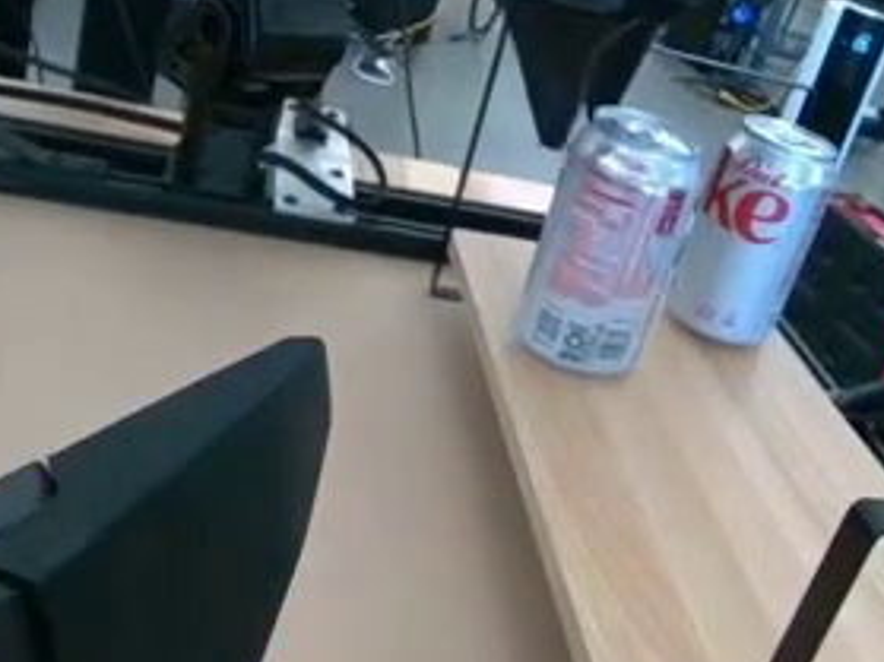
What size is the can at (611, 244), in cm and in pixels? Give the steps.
Real size: about 12.8 cm
Endpoints: (574, 368), (650, 116)
Apparent size = sqrt((650 - 574)^2 + (368 - 116)^2) = 263 px
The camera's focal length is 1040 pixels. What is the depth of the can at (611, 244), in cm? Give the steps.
Distance from the camera = focal length * real size / apparent size = 1040 * 12.8 / 263 = 50.6 cm
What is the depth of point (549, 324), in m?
0.506
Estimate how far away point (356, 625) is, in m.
0.387
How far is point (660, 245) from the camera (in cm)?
48.9
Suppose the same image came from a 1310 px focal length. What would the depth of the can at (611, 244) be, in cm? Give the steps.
Distance from the camera = focal length * real size / apparent size = 1310 * 12.8 / 263 = 63.8 cm
